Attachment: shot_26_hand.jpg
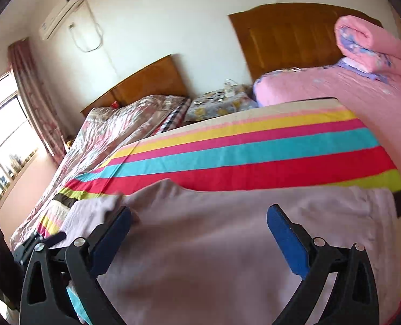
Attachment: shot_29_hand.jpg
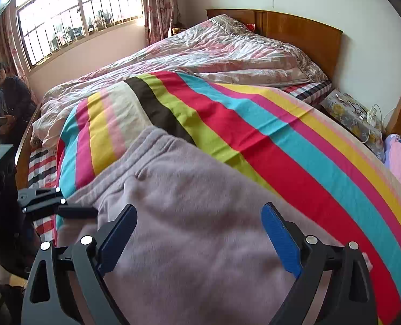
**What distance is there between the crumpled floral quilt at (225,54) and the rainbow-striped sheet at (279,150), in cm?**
114.2cm.

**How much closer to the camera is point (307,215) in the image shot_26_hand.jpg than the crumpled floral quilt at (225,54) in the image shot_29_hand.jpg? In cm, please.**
90.0cm.

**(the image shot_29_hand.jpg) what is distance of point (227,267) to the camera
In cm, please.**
11.5cm.

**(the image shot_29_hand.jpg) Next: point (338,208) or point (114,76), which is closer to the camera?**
Point (338,208).

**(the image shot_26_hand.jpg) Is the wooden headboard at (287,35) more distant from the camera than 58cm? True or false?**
True.

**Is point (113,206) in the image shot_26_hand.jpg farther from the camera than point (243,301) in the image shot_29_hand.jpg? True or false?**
True.

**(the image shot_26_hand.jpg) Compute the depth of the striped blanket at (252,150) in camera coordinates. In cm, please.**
31.2cm.

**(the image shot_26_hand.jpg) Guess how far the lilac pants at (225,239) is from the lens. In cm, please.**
19.9cm.

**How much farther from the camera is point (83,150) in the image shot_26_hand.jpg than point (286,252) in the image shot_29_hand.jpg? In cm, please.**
137.9cm.

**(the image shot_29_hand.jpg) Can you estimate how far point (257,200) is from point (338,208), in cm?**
15.1cm.

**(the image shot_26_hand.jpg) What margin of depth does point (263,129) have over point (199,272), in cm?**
17.9cm.

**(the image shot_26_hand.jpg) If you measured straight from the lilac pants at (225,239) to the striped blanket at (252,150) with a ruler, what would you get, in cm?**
18.1cm.

